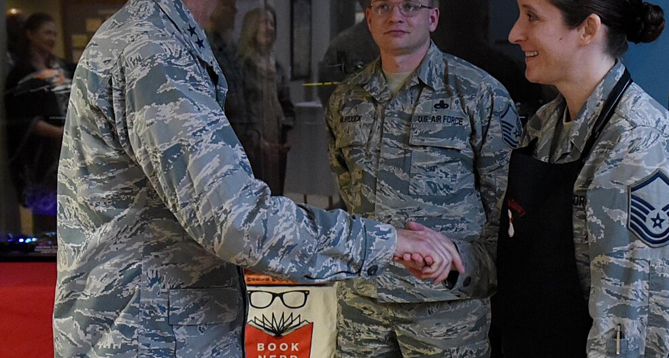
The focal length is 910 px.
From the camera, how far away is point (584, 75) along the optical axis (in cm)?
171

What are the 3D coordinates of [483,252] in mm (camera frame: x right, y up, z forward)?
(342, -168, 2066)

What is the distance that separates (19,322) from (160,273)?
5.44 ft

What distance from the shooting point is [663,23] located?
167 centimetres

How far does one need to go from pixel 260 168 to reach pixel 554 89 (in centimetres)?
120

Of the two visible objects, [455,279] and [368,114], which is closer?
[455,279]

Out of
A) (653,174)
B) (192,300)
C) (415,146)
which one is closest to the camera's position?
(653,174)

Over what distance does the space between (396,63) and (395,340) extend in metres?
0.92

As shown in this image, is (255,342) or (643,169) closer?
(643,169)

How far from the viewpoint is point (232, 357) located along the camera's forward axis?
194 centimetres

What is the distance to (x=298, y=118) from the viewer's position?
3615 millimetres

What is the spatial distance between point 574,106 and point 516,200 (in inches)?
8.5

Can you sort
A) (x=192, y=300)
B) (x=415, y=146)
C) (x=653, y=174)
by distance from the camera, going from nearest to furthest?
(x=653, y=174)
(x=192, y=300)
(x=415, y=146)

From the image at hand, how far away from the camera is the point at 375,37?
10.1 ft

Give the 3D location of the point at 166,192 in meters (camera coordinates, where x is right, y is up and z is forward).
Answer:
(-0.30, -0.02, 1.68)

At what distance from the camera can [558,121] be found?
1.83 metres

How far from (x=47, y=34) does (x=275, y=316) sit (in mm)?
1522

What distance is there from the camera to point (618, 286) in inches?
61.4

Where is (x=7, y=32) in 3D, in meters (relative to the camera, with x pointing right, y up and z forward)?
(-1.30, 0.59, 3.76)

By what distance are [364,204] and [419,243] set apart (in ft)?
3.97

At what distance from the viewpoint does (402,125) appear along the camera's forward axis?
2.98 m

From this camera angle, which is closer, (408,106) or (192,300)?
(192,300)

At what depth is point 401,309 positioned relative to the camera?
114 inches
